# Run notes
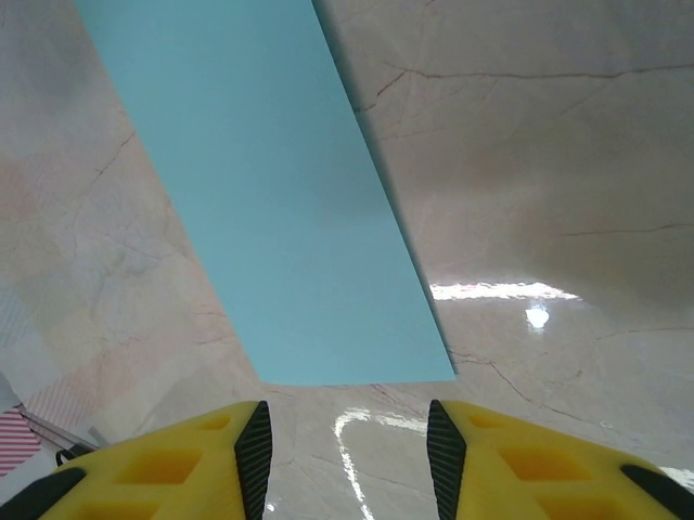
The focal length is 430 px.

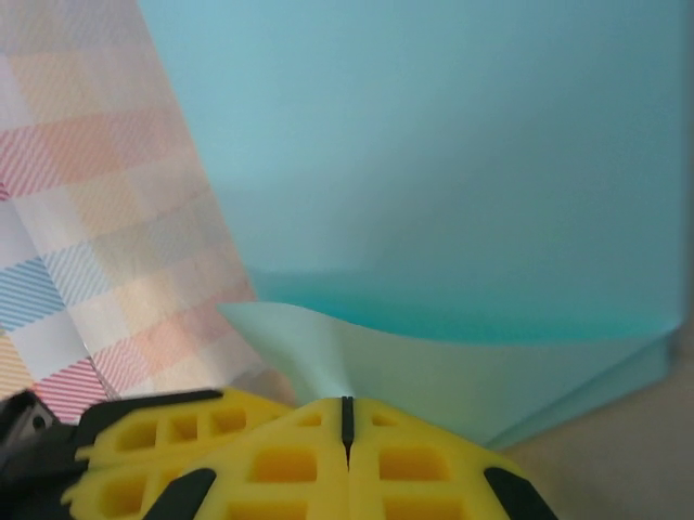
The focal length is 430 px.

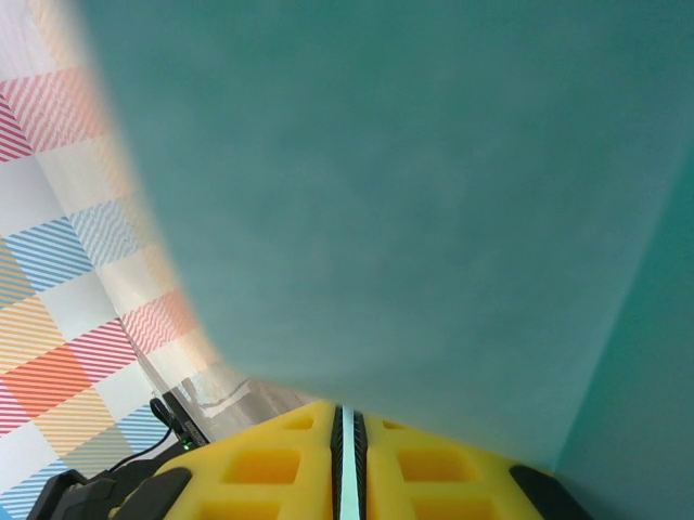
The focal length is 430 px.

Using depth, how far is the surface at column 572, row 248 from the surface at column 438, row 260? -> ~1.8 centimeters.
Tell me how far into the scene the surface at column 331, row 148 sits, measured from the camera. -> ~6.2 centimeters.
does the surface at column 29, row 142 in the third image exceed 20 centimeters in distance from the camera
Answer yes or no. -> Yes.
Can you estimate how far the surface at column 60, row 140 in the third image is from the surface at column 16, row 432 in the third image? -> ~52.7 centimeters.
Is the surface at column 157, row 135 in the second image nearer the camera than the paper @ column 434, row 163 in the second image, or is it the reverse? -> The paper @ column 434, row 163 in the second image.
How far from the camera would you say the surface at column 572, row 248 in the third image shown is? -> ~5.4 centimeters.
